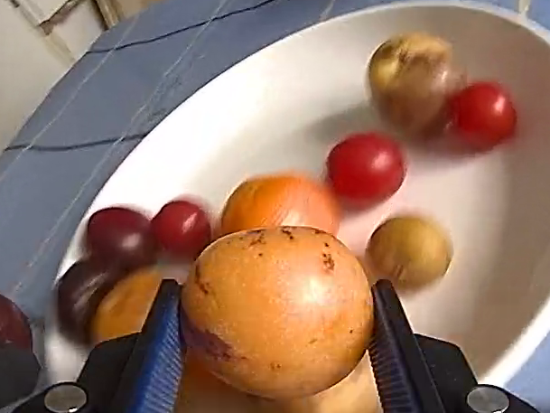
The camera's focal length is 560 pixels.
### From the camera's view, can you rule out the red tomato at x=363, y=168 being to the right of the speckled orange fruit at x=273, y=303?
no

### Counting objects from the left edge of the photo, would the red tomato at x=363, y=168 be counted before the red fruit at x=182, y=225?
no

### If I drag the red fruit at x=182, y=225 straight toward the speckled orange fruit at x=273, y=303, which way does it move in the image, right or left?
right

